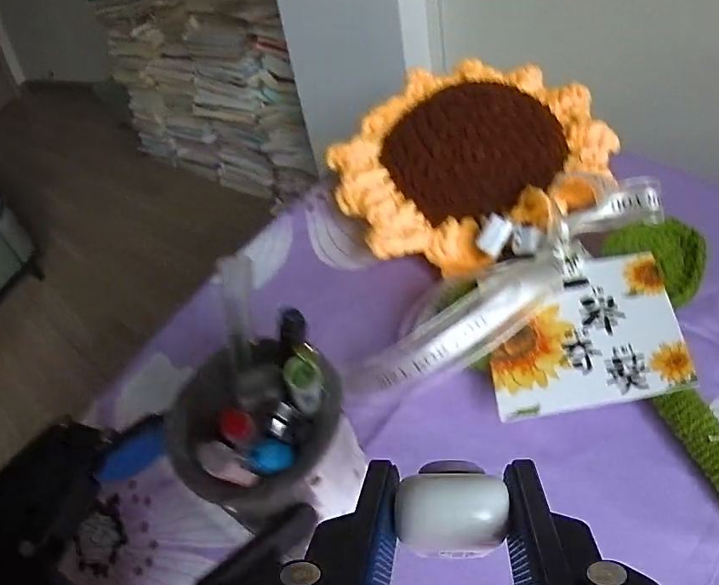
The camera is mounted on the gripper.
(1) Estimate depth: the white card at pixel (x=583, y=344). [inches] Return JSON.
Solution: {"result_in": 10.1}
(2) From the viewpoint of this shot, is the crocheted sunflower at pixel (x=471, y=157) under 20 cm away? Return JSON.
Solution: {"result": false}
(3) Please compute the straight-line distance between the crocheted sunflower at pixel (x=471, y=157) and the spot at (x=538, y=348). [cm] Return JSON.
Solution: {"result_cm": 13.0}
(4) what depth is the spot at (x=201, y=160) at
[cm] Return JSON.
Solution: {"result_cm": 141.5}
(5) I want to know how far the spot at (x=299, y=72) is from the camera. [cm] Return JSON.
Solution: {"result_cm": 80.7}
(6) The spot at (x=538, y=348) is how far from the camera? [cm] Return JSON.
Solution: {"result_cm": 26.2}
